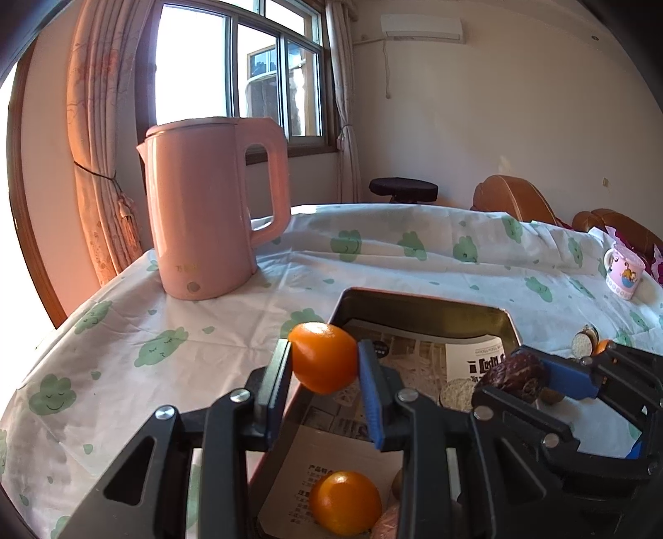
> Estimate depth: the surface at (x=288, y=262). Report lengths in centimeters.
approximately 35.3 cm
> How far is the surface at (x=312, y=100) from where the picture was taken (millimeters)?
approximately 1771 mm
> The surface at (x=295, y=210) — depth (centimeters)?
approximately 40.8 cm
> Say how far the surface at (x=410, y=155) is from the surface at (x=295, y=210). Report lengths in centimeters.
approximately 223.2 cm
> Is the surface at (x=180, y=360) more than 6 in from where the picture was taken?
yes
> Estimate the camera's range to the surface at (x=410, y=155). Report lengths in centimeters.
approximately 212.8 cm
